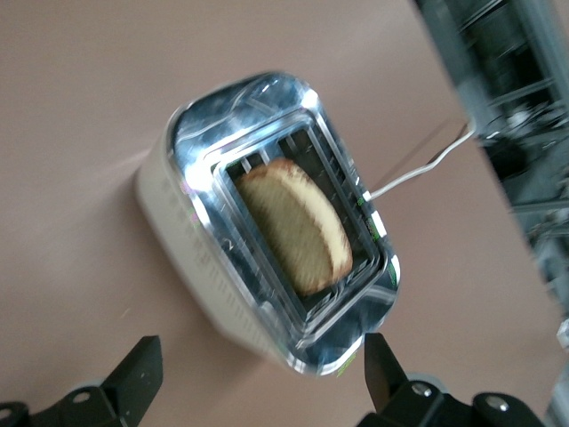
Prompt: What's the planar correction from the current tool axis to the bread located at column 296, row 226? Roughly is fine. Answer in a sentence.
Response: Relative to where the gripper currently aims, the bread located at column 296, row 226 lies 2 centimeters right and 4 centimeters up.

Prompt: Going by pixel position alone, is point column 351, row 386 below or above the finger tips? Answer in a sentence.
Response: Point column 351, row 386 appears below the finger tips in the camera image.

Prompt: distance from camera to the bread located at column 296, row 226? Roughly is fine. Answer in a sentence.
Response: The estimated depth of the bread located at column 296, row 226 from the camera is 26 centimeters.

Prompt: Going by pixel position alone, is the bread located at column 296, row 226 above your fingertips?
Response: Yes.

